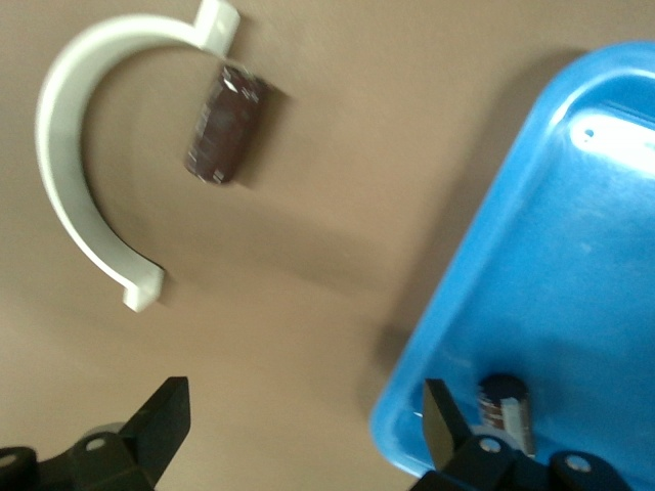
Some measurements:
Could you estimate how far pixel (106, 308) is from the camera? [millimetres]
I'd estimate 306 millimetres.
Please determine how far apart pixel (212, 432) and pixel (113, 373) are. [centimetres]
Just about 9.6 centimetres.
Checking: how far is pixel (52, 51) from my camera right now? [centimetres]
About 24.6 centimetres from the camera.
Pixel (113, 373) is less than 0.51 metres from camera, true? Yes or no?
yes
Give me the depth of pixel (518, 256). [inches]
Approximately 8.8 inches.
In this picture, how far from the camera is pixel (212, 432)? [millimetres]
I'd estimate 326 millimetres.
